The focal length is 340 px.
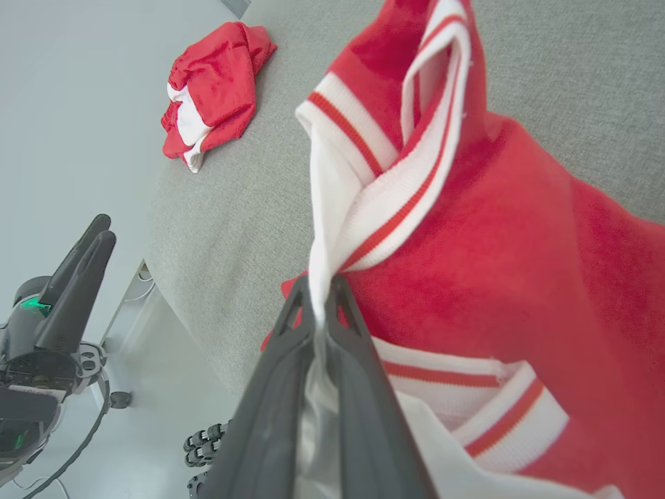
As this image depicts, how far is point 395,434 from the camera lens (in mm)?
56

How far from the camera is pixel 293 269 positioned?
0.256 m

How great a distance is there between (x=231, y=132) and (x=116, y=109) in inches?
26.34

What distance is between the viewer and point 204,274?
0.345 meters

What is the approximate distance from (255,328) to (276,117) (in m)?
0.193

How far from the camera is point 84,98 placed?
2.493ft

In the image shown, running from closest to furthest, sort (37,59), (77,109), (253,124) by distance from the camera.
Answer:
(253,124) < (37,59) < (77,109)

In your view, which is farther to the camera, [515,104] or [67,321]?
[67,321]

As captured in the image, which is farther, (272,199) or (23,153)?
(23,153)

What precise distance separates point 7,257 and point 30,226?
0.088 m

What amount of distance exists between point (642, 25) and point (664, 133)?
0.064 m

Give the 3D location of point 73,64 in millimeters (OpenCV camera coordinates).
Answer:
(-574, -411, 720)

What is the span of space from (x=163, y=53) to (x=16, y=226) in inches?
21.65

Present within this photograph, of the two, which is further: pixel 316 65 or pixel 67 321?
pixel 316 65

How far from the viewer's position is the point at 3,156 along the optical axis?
0.714m

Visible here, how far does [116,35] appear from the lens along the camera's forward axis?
747 millimetres

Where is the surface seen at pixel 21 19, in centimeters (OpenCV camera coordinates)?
(-62.3, -46.2, 63.3)

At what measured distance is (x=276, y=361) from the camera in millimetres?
70

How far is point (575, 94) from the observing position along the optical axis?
167 mm

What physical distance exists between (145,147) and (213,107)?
0.666m

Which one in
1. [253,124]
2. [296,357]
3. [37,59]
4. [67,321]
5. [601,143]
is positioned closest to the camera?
[296,357]

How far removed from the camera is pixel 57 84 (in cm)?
71.8

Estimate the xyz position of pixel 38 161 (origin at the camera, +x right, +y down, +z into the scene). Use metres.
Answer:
(-0.682, -0.203, 0.758)
